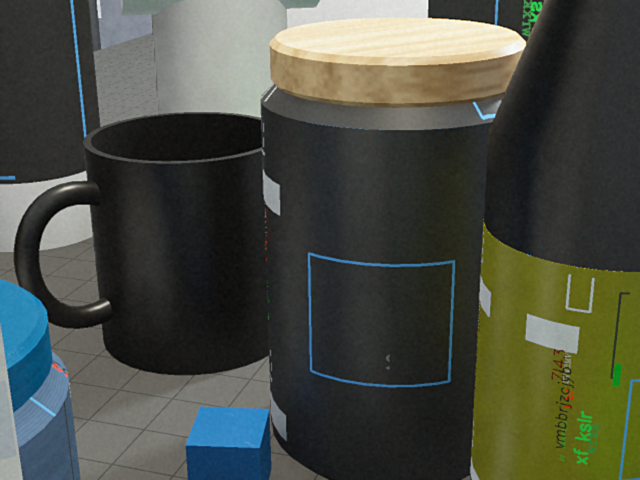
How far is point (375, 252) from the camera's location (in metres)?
0.294

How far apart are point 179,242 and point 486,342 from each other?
0.572 ft

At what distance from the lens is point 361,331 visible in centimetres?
30.4

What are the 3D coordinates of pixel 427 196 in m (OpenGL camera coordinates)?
(0.032, 0.013, -0.287)

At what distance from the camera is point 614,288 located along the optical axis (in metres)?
0.216

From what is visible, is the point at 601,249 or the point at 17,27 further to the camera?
the point at 17,27

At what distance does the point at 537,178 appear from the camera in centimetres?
21.7

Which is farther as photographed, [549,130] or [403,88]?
[403,88]

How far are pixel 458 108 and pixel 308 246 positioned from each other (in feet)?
0.207

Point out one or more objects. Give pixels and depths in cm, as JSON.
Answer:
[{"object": "block", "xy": [229, 444], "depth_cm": 31.6}]

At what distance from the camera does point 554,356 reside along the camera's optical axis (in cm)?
22.7

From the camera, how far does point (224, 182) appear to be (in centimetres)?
38.4

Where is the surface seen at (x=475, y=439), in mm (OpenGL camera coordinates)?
(42, -54, -262)

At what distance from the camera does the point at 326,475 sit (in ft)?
1.081

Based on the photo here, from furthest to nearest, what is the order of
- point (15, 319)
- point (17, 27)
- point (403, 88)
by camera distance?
point (17, 27), point (403, 88), point (15, 319)

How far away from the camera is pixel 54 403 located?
0.780ft

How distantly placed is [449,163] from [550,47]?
0.237ft

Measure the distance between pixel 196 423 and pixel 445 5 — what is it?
31.6 cm
